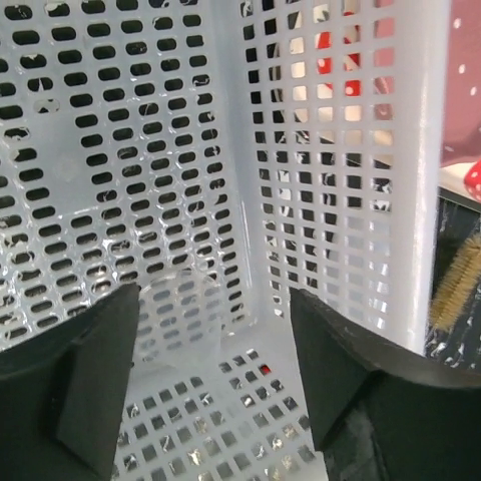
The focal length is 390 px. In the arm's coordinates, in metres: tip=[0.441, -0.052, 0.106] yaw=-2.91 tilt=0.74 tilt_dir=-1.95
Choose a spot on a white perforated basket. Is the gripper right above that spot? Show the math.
White perforated basket: at (81, 180)
Where the gripper would land: (149, 242)
Gap right in the image ≈ -0.033 m
Gap up in the image ≈ 0.037 m
Image right, in the arm's axes = (cos(yaw), sin(yaw)) = (cos(-2.91), sin(-2.91)) = (-0.973, -0.230)
Image up, in the arm's axes = (-sin(yaw), cos(yaw)) = (0.230, -0.973)
Move = gap right * image right + gap up * image up = -0.033 * (-0.973, -0.230) + 0.037 * (0.230, -0.973) = (0.041, -0.028) m
New position = tip + move = (0.441, -0.052) + (0.041, -0.028) = (0.482, -0.080) m
Length of the move = sqrt(0.041^2 + (-0.028)^2) = 0.050 m
Lined up (within 0.02 m)? 0.050 >= 0.02, so no
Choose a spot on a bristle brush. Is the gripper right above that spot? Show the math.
Bristle brush: at (461, 282)
Where the gripper would land: (149, 242)
Gap right in the image ≈ 0.288 m
Gap up in the image ≈ -0.068 m
Image right, in the arm's axes = (cos(yaw), sin(yaw)) = (cos(-2.91), sin(-2.91)) = (-0.973, -0.230)
Image up, in the arm's axes = (-sin(yaw), cos(yaw)) = (0.230, -0.973)
Move = gap right * image right + gap up * image up = 0.288 * (-0.973, -0.230) + (-0.068) * (0.230, -0.973) = (-0.296, 0.000) m
New position = tip + move = (0.441, -0.052) + (-0.296, 0.000) = (0.145, -0.052) m
Length of the move = sqrt((-0.296)^2 + 0.000^2) = 0.296 m
Lined up (within 0.02 m)? 0.296 >= 0.02, so no
